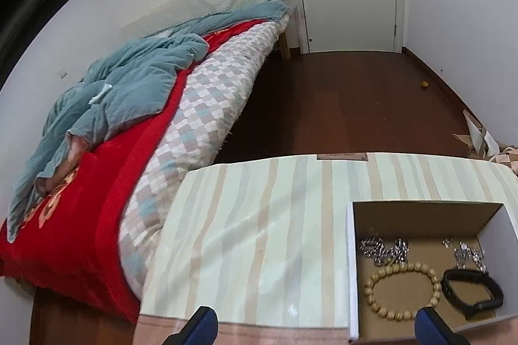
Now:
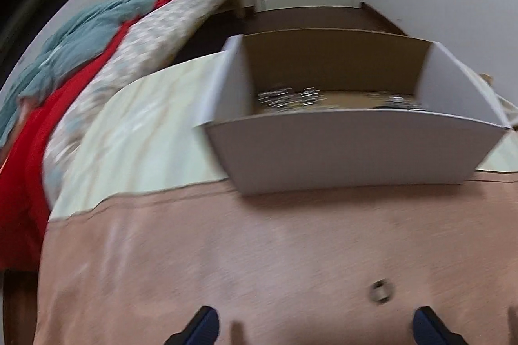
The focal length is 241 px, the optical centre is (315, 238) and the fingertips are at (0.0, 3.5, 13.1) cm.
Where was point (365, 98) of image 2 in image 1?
[442, 248]
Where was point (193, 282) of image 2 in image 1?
out of view
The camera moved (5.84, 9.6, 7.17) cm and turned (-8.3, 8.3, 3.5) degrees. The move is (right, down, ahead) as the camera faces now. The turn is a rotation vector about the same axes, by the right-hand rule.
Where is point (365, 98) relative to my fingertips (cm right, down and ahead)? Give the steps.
Match in image 1: (442, 248)
Lens distortion: too large to triangulate
Depth by eye ~ 19.4 cm
Right of the camera ~ 4.7 cm
Down from the camera ~ -13.1 cm
From the fingertips = (right, down, depth) - fingertips = (4.7, -13.1, 19.4) - (0.0, 3.5, 13.1) = (4.7, -16.6, 6.3) cm
Between the fingers? no
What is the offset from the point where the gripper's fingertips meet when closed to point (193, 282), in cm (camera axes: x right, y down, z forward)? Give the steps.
Match in image 1: out of view, so can't triangulate
Depth by eye ~ 13.5 cm
Right of the camera ~ -7.6 cm
Down from the camera ~ 2.8 cm
From the fingertips = (right, down, depth) - fingertips = (-7.6, 2.8, 13.5) - (0.0, 3.5, 13.1) = (-7.6, -0.7, 0.4) cm
Between the fingers? no
